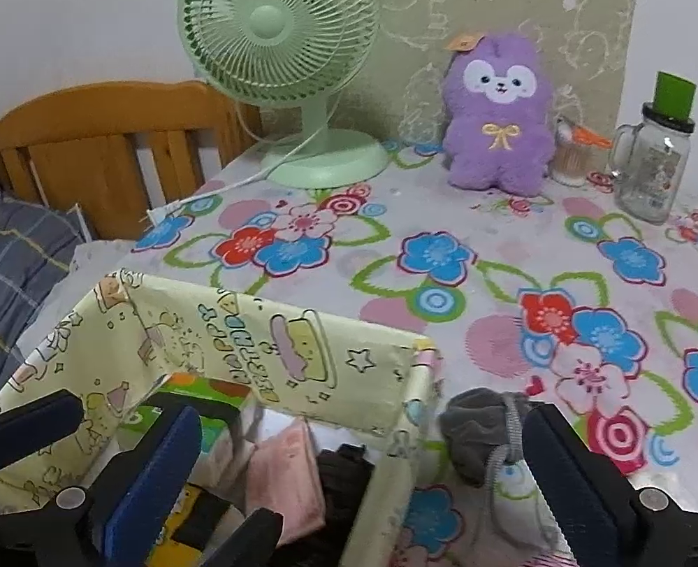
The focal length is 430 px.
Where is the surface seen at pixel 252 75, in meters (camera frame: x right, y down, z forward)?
(-0.103, -0.221, 0.411)

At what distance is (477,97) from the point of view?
18.66 inches

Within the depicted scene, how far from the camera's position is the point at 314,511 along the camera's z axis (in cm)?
16.7

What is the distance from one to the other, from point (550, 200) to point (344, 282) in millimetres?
295

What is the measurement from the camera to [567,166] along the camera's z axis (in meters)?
0.510

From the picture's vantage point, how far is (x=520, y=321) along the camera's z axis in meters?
0.329

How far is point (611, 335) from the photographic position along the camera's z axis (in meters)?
0.312

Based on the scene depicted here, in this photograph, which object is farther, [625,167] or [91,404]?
[625,167]

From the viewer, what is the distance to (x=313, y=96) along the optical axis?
44.9 cm

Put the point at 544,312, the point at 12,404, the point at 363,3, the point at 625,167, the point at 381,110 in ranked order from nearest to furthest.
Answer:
the point at 12,404, the point at 544,312, the point at 363,3, the point at 625,167, the point at 381,110

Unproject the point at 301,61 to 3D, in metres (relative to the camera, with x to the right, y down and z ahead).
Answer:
(-0.050, -0.227, 0.397)

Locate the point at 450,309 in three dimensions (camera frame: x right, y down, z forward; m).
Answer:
(0.083, 0.021, 0.347)

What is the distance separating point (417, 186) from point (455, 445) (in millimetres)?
365

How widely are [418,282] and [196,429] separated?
0.947 feet

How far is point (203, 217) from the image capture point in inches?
19.21

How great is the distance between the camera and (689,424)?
0.767 ft

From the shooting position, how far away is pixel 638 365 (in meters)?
0.282

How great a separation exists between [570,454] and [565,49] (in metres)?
0.598

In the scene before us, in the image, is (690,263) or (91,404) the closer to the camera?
(91,404)

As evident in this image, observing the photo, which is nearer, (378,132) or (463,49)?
(463,49)

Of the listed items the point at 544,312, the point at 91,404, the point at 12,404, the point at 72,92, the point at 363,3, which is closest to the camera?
the point at 12,404

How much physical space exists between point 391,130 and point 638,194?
38.0 cm

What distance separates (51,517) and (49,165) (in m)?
1.101
